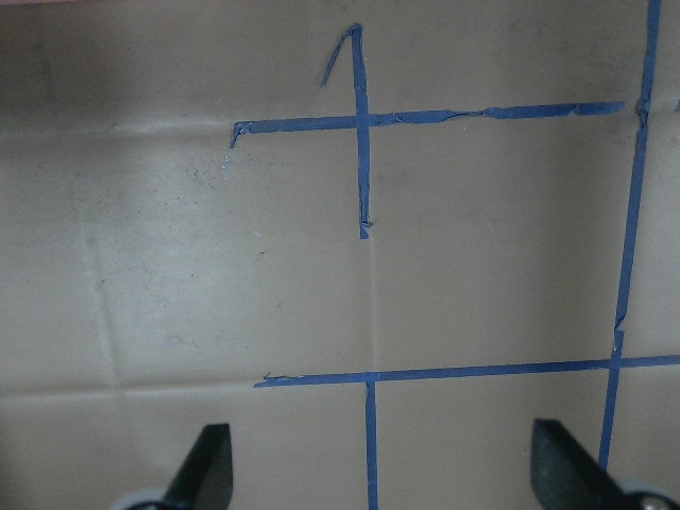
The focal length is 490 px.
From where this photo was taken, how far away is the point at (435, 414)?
Roughly 19.4 inches.

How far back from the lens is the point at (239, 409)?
Roughly 19.2 inches.

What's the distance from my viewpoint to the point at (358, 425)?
Roughly 19.5 inches.

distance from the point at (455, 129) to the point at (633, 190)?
Roughly 6.7 inches.

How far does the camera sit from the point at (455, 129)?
Roughly 16.4 inches.

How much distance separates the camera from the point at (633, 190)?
Roughly 17.1 inches.

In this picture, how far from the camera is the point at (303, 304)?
Roughly 18.1 inches.

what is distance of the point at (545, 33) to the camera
Roughly 15.6 inches.

